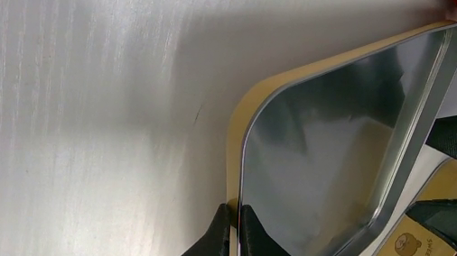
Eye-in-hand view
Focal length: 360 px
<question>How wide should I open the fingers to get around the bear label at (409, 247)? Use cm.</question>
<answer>I'd estimate 2.0 cm.</answer>
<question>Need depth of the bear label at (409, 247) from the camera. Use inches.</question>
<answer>13.3 in or so.</answer>
